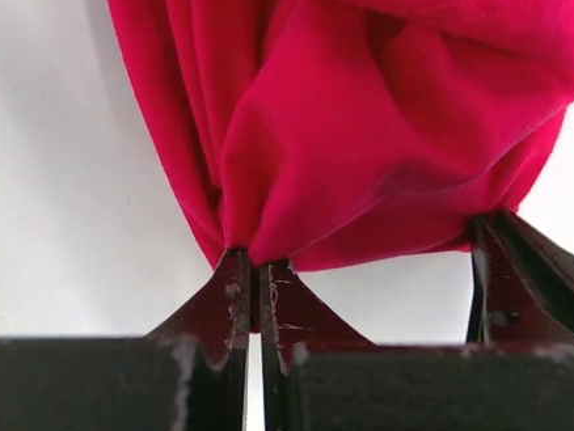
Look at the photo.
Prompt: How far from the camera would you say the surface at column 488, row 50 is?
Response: 128 millimetres

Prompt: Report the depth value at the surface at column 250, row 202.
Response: 131 millimetres

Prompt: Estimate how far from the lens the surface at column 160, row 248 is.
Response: 188 millimetres

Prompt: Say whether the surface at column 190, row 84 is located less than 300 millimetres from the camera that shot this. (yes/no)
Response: Yes

